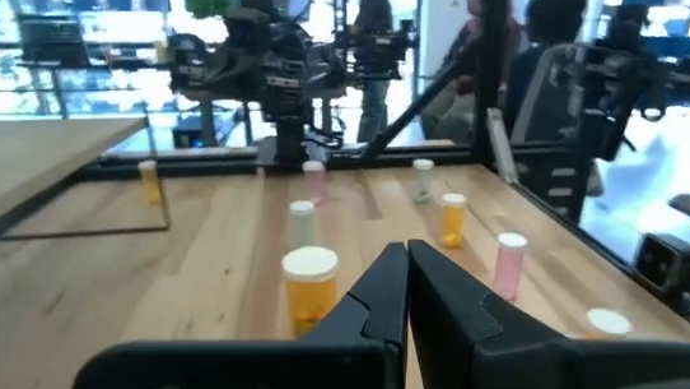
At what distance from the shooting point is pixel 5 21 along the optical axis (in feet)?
11.528

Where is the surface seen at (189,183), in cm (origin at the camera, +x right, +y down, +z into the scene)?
(-26.6, -2.0, 71.7)

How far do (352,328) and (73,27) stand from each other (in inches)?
175.75

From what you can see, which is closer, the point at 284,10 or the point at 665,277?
the point at 665,277

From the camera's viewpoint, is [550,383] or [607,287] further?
[607,287]

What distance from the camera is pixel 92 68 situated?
3686 millimetres

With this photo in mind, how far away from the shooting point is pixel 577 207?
0.846 meters

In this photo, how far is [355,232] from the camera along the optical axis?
532mm

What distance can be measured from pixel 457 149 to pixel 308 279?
591 millimetres

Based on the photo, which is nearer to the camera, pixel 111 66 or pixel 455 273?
pixel 455 273

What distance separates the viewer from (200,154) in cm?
82.2

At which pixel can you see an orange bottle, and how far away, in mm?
(312, 288), 331 mm

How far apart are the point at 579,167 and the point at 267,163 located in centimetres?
62.7

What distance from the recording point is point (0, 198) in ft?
0.873

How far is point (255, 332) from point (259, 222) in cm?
22.4

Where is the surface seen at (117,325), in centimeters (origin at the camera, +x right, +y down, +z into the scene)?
(-20.0, 11.6, 37.3)

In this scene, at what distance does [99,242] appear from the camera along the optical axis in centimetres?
52.0

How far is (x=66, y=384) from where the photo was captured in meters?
0.314
